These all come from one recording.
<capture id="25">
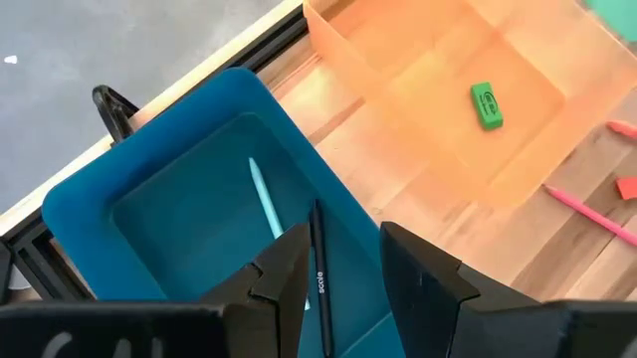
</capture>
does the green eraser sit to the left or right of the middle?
right
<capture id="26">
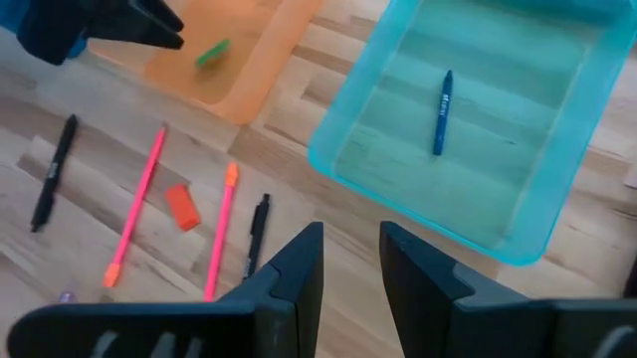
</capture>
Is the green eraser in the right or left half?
left
